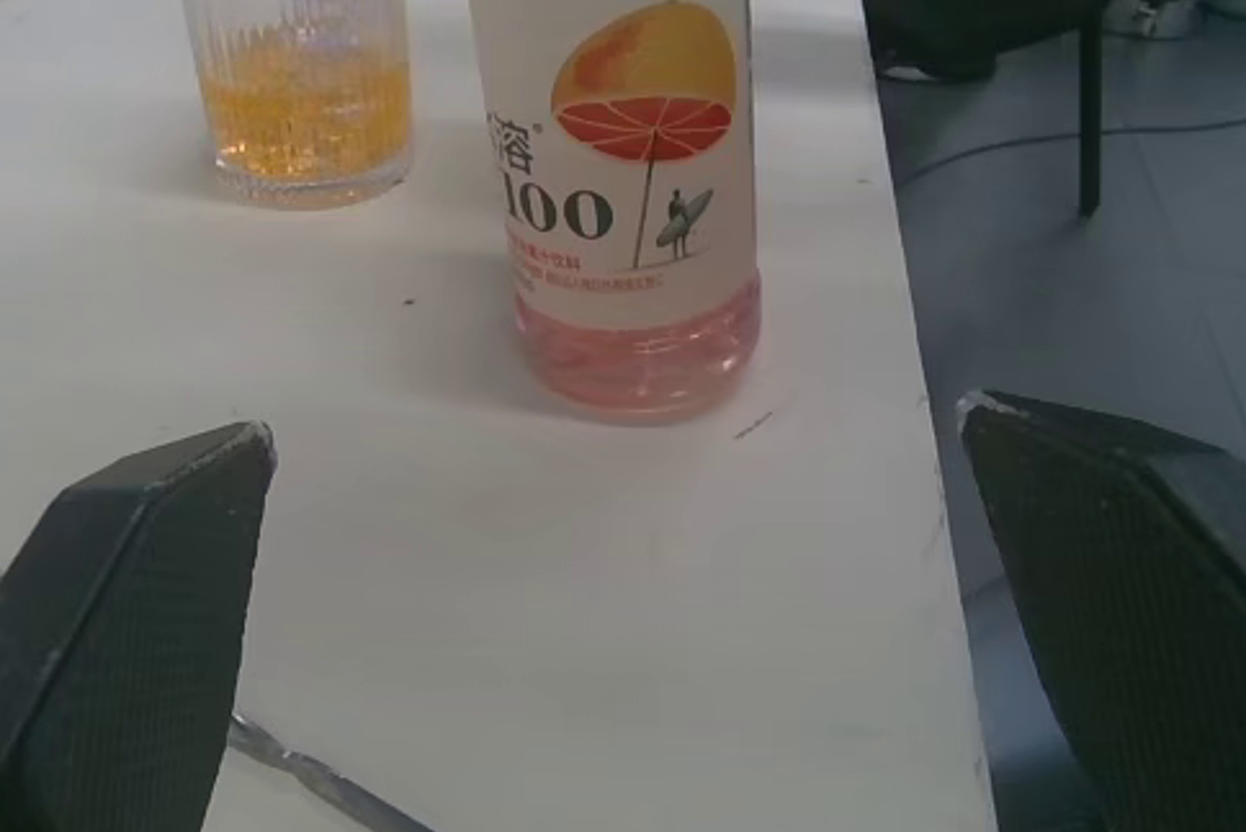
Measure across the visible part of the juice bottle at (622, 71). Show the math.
True size: about 5.5 cm
Edge pixels: (482, 76), (747, 68)
Apparent size = sqrt((747 - 482)^2 + (76 - 68)^2) = 265 px
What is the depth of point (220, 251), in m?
0.31
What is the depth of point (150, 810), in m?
0.07
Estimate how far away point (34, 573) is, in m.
0.07
